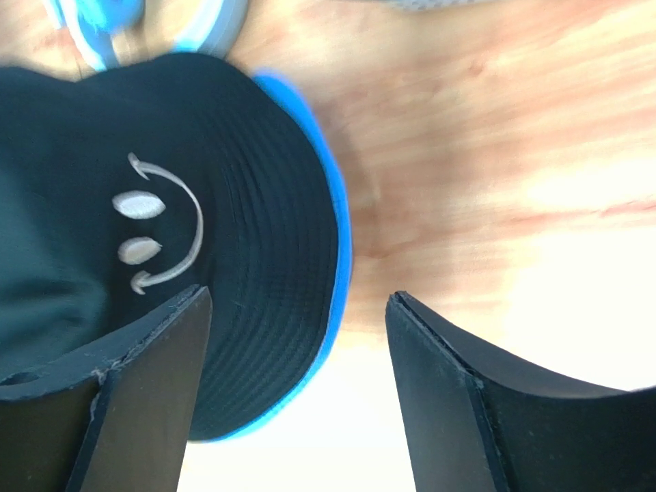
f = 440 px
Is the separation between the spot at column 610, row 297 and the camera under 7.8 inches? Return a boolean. false
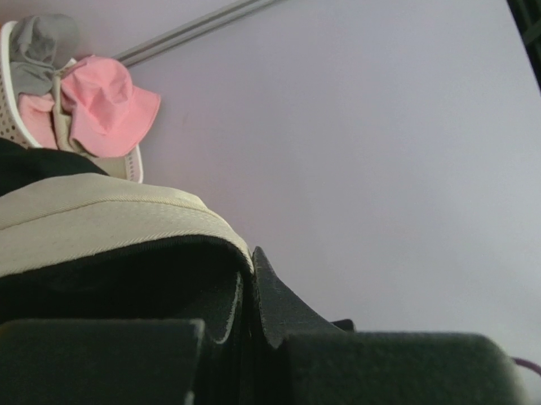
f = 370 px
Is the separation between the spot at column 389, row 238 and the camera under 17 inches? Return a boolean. false
